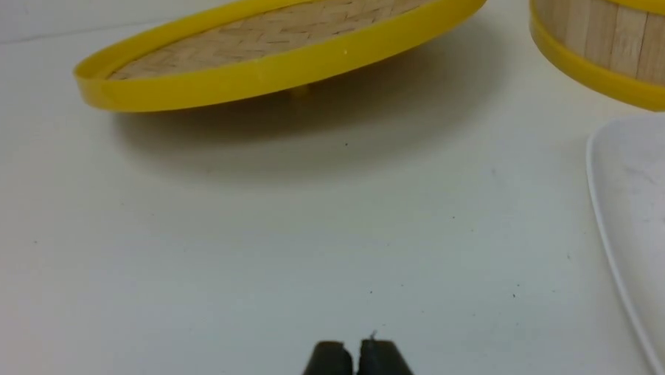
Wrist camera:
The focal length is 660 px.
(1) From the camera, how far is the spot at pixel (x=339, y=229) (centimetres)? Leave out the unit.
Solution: 34.8
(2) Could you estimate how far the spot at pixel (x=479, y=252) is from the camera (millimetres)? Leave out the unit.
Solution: 322
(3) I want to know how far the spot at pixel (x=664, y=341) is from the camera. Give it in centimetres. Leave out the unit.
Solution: 26.4
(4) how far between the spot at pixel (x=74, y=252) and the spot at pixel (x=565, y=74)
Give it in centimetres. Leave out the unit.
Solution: 32.1
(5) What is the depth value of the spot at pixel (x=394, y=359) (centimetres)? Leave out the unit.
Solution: 10.5
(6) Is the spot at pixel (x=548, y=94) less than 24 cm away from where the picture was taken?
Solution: No
